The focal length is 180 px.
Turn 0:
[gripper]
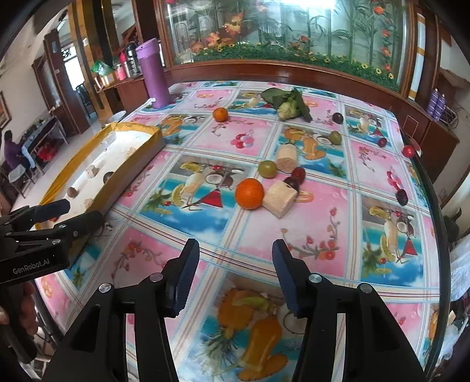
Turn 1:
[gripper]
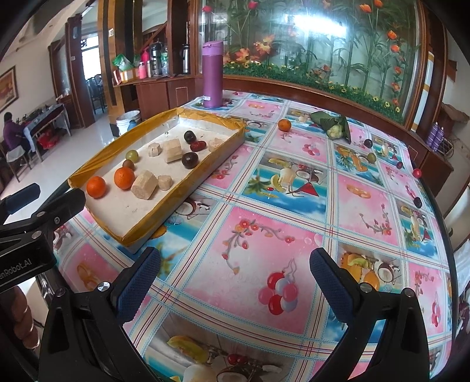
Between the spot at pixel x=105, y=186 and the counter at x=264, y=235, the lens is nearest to the counter at x=264, y=235.
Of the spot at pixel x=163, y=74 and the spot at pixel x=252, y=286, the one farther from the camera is the spot at pixel x=163, y=74.
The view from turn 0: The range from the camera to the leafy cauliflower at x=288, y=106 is 0.320 metres.
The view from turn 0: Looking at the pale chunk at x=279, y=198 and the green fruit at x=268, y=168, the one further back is the green fruit.
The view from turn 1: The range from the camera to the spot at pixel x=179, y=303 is 0.141 metres.
